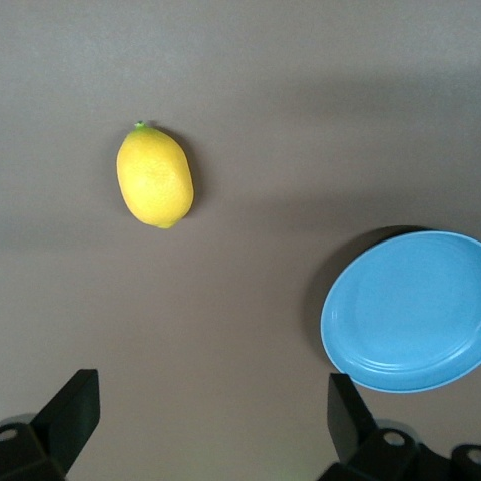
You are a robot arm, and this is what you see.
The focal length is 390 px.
Toward which side of the frame must the lemon be moved to get to the blue plate at (419, 310)? Say left or right.
Answer: right
Which vertical direction in the frame gets the blue plate at (419, 310) over to the lemon?
Answer: up
